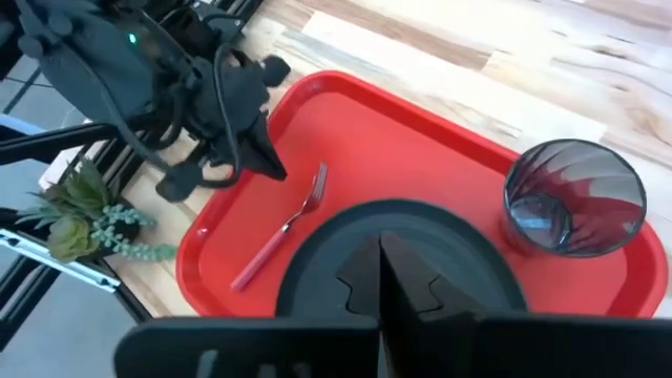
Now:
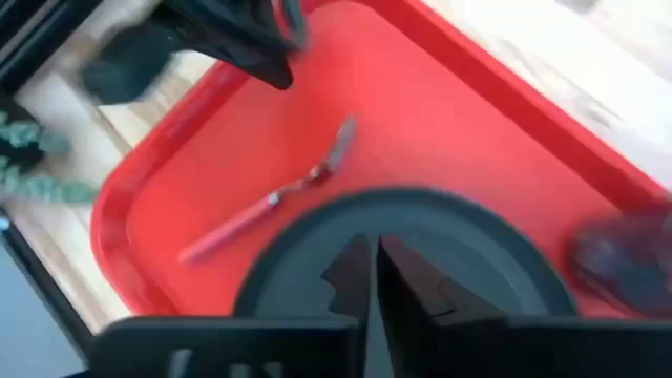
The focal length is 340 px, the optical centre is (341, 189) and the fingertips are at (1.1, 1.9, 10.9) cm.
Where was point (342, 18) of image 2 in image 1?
[318, 107]
